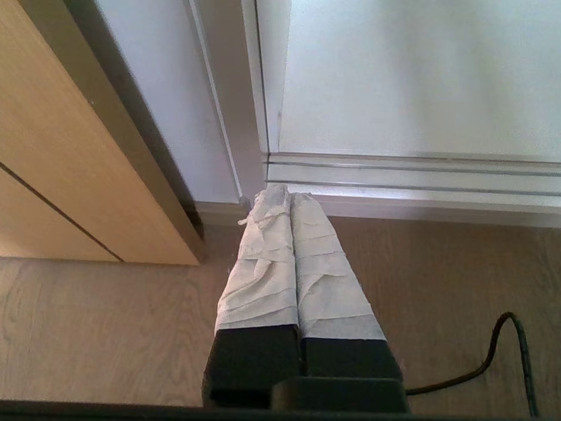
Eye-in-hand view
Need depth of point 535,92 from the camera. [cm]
81.3 cm.
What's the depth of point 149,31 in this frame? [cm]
37.1 cm.
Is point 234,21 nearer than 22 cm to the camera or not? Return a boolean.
False
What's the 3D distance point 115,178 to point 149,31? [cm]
16.1 cm.
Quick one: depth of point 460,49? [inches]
33.7 in.
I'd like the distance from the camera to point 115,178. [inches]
16.4 in.
